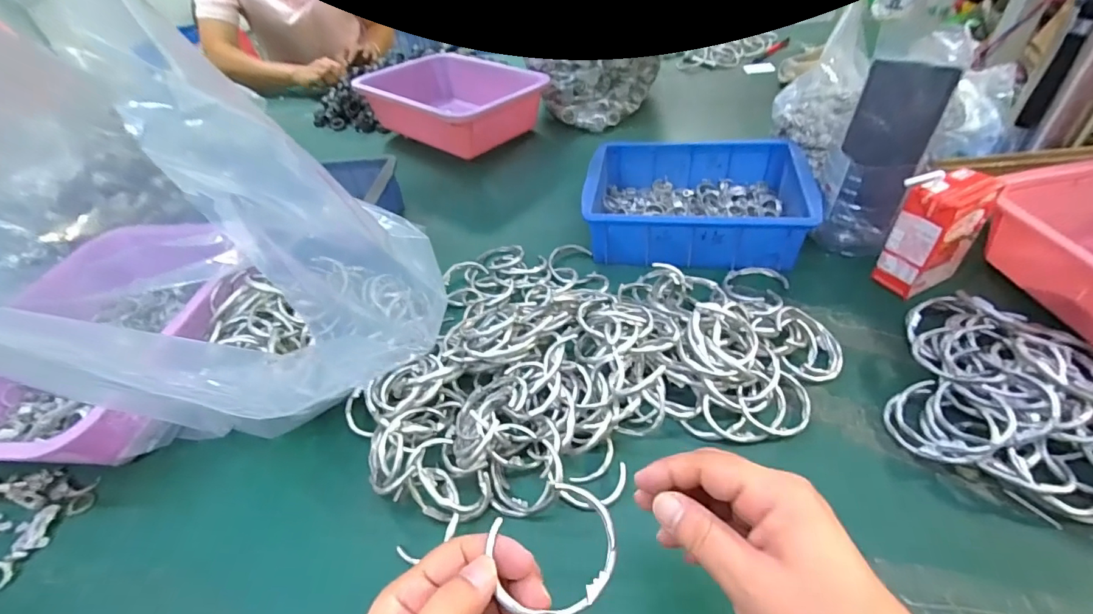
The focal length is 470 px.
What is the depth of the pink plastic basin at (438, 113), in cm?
83.4
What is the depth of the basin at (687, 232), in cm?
55.7
